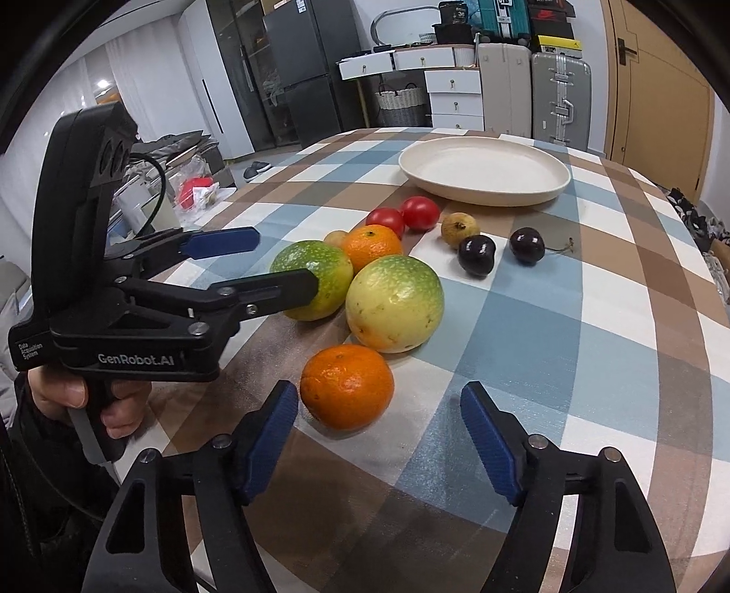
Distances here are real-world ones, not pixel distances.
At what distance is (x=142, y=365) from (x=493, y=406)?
0.130 meters

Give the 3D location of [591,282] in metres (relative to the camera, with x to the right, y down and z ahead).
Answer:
(0.148, -0.023, 0.151)

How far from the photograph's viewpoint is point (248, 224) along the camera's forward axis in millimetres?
292

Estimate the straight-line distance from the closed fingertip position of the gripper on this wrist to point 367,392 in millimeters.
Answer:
24

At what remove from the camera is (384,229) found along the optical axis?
0.580ft

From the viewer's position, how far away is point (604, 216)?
198mm

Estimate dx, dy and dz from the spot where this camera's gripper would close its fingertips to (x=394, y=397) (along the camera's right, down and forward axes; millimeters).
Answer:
(7, 3, 1)

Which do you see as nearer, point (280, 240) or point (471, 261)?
point (471, 261)

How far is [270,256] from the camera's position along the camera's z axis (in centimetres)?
23.3

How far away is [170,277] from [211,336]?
259 millimetres

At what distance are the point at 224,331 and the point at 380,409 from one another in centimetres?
6.9

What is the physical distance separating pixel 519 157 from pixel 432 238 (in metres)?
0.209

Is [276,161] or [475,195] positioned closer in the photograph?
[475,195]

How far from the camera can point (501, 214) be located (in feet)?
0.708

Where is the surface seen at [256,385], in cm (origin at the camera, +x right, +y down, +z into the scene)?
(-7.1, 4.0, 14.9)

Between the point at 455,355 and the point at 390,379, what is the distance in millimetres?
41

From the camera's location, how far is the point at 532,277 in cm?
16.5

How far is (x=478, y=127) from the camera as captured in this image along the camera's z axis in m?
1.322

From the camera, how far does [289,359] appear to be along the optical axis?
157 millimetres

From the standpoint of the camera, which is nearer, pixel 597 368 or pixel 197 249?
pixel 597 368

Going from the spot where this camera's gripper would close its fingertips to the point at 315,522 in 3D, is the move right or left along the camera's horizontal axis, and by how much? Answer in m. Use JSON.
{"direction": "left", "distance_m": 0.029}

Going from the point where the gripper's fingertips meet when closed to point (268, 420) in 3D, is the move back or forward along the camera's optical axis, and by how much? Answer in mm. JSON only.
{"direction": "back", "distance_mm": 46}

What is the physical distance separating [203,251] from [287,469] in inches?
6.04

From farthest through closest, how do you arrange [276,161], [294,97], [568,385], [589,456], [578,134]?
[276,161]
[294,97]
[578,134]
[568,385]
[589,456]

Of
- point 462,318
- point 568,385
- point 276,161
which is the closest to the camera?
point 568,385

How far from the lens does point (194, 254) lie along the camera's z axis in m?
0.162

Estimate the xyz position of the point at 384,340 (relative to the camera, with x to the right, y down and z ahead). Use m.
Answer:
(0.003, 0.011, 0.123)
